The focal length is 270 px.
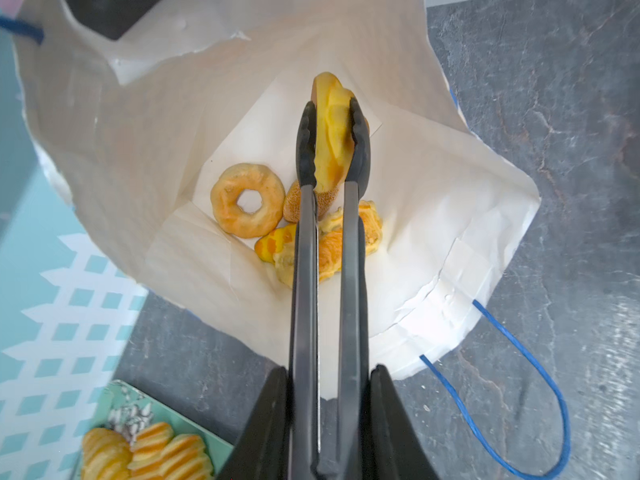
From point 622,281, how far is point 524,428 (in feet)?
0.523

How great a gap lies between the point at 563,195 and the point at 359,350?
328mm

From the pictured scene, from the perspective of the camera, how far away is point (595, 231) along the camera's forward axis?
264 millimetres

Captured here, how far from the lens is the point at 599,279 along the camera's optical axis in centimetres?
25.4

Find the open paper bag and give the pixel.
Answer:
(154,137)

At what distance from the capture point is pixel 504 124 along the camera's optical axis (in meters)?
0.331

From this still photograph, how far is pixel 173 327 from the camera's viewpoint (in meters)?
0.504

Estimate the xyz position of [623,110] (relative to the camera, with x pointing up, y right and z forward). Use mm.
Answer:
(132, 331, 279)

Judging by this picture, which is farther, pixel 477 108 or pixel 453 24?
pixel 453 24

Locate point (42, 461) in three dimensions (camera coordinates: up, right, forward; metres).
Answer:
(-0.381, -0.512, 0.522)

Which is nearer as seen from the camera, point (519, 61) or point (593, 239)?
point (593, 239)

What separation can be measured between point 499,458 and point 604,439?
86 millimetres

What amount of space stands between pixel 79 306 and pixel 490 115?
73.9 cm

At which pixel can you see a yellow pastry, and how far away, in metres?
[333,133], 0.146 metres

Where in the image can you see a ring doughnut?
(247, 199)

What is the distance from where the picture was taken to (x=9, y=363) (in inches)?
17.93

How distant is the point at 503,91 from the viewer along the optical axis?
1.123 feet

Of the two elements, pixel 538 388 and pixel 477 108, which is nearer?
pixel 538 388

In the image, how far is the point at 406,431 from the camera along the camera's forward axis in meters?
0.068

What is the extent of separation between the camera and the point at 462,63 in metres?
0.379
